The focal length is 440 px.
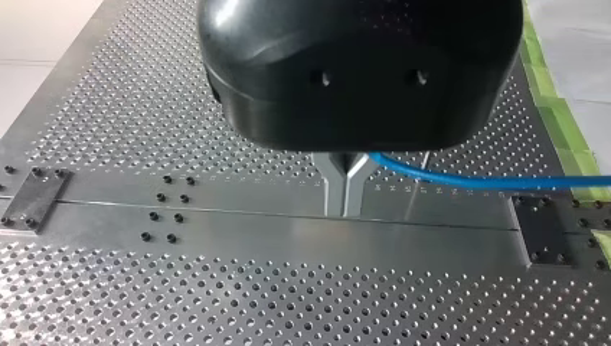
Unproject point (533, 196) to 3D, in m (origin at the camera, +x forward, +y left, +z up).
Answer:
(0.565, -0.287, -0.013)

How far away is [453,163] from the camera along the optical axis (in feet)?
1.989

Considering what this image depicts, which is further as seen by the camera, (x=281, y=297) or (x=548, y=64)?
(x=548, y=64)

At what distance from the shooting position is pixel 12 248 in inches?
19.95

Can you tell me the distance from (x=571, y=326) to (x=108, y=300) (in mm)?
488

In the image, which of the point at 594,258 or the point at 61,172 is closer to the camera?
the point at 594,258

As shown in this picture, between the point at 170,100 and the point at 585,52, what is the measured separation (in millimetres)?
737

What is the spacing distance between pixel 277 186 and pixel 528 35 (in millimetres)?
586

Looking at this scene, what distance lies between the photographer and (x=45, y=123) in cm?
64.4

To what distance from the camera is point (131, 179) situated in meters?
0.578

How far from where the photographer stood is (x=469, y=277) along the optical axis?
0.494 m

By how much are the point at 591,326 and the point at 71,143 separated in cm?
68.2

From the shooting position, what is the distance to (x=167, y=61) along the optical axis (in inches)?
29.56

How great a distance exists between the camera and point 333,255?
1.668ft

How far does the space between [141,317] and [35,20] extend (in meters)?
0.726

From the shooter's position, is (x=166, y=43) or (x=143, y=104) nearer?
(x=143, y=104)

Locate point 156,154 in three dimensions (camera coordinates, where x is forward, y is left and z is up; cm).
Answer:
(60.8, 21.3, 4.4)

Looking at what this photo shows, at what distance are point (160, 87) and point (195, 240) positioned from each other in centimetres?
30.8

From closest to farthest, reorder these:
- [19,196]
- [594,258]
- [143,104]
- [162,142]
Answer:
[594,258], [19,196], [162,142], [143,104]

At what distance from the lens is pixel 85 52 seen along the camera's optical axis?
0.760 meters

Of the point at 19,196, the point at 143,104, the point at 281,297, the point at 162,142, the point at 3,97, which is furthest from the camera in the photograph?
the point at 3,97

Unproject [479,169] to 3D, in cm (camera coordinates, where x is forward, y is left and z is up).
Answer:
(60.1, -23.1, 2.4)

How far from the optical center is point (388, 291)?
480 mm
